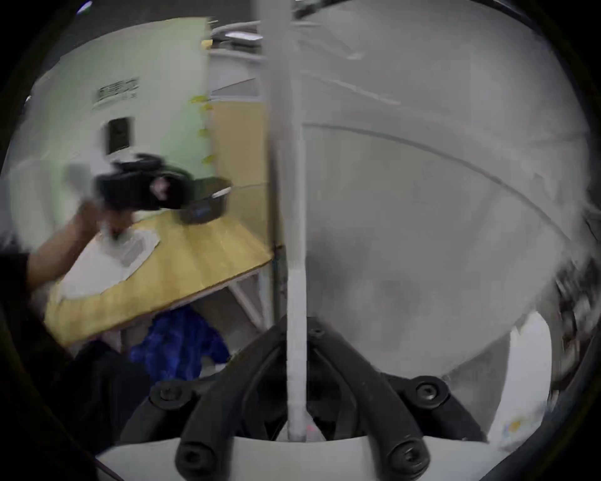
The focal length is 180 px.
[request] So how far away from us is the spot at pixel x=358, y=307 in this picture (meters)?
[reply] 0.834
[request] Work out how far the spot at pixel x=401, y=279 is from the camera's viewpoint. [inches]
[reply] 23.4
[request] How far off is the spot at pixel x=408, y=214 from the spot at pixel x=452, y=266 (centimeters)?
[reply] 22.3
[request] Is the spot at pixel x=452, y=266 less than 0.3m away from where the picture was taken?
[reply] No
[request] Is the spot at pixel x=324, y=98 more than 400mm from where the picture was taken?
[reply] Yes
